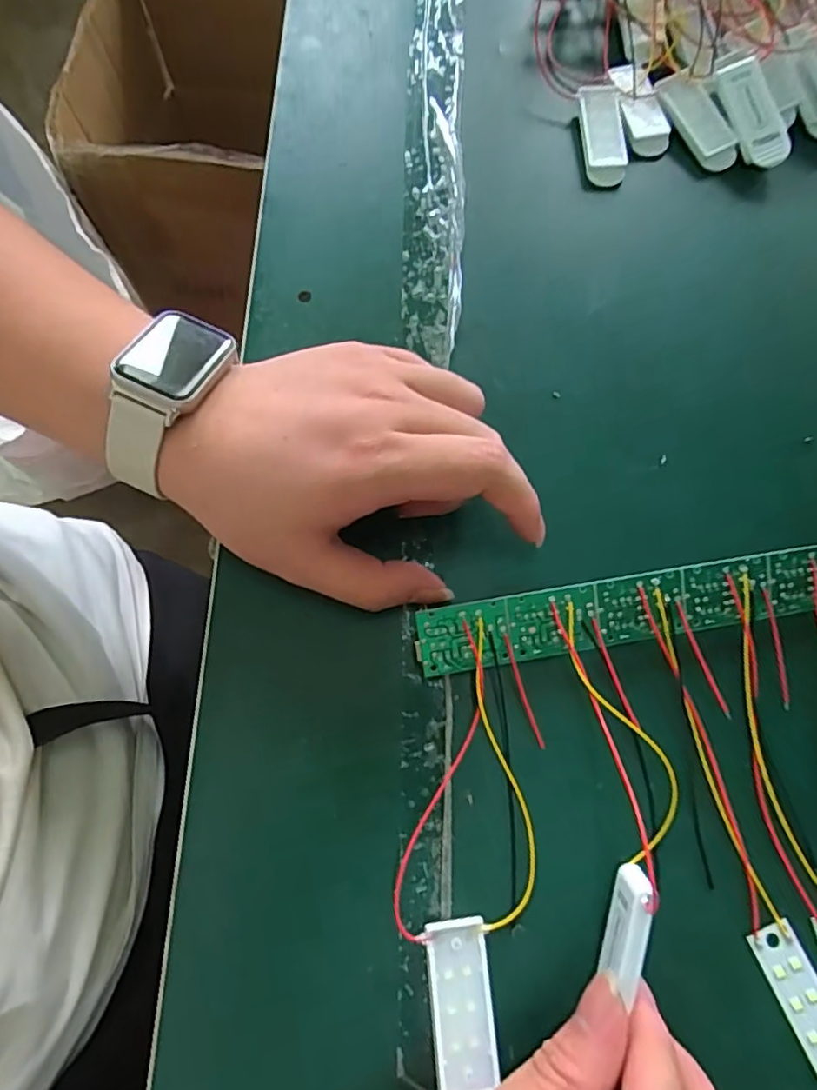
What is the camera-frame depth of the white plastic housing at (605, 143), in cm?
31.8
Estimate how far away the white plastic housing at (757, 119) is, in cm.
30.8
